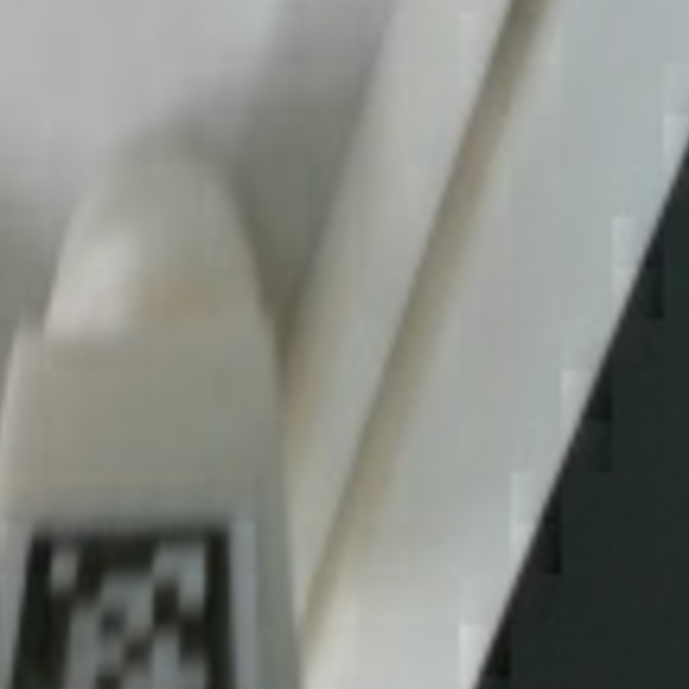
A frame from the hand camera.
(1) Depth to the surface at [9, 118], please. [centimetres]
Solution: 14.9 cm
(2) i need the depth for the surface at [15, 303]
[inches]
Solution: 6.0 in
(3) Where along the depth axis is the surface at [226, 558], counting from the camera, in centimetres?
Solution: 9.6 cm
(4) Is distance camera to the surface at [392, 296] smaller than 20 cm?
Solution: Yes
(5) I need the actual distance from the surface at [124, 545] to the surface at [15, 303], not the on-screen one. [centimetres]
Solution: 6.6 cm
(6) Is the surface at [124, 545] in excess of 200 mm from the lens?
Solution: No
